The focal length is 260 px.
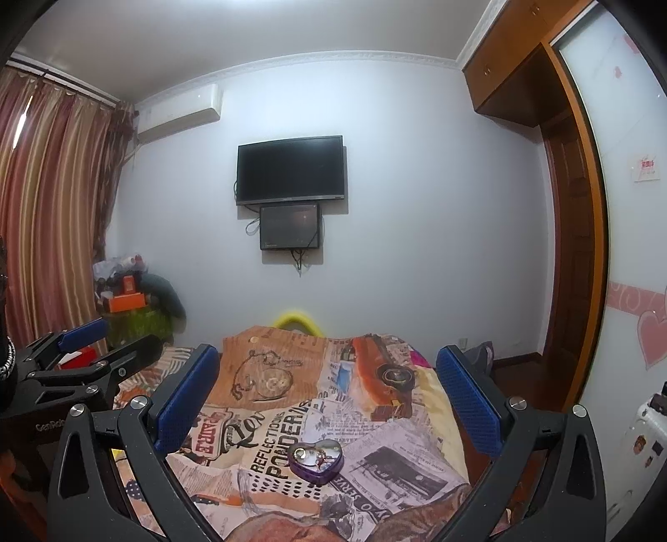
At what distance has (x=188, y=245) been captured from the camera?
1732 millimetres

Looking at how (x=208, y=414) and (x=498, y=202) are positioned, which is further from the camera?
(x=498, y=202)

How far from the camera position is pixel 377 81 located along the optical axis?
1.49 meters

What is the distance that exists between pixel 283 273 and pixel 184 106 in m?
1.57

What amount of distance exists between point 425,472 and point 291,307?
1.47 metres

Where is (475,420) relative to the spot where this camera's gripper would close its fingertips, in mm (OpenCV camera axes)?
(61, 23, -49)

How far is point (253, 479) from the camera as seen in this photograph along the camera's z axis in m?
0.33

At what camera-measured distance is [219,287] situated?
1.75 metres

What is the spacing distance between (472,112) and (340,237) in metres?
1.47

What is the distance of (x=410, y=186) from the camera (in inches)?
61.91

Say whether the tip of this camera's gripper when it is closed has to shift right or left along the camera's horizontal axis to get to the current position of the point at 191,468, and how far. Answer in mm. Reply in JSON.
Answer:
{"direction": "left", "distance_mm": 250}

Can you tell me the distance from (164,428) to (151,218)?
7.271ft

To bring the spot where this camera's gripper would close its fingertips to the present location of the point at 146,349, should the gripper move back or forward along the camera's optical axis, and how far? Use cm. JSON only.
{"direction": "forward", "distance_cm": 10.9}

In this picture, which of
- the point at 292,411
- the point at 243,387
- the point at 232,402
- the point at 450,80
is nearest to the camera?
the point at 292,411

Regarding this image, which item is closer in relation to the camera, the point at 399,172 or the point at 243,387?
the point at 243,387

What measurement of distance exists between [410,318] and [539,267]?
3.941ft

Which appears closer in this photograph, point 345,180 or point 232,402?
point 232,402

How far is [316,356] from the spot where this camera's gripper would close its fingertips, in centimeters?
89.4

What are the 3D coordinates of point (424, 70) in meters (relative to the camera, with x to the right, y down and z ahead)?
(0.784, -1.617, 1.437)

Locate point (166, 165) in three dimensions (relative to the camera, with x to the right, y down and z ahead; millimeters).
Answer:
(-1304, -907, 1683)

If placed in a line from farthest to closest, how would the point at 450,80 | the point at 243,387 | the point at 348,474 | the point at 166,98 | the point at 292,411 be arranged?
1. the point at 166,98
2. the point at 450,80
3. the point at 243,387
4. the point at 292,411
5. the point at 348,474

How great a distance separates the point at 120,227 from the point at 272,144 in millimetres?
1589

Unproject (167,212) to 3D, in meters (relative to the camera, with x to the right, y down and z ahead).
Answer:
(-1.239, -0.503, 1.720)

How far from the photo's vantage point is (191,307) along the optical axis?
1.78 meters

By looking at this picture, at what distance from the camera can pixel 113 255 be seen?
1.77 meters

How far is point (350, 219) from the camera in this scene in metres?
1.63

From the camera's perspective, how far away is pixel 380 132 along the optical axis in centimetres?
154.4
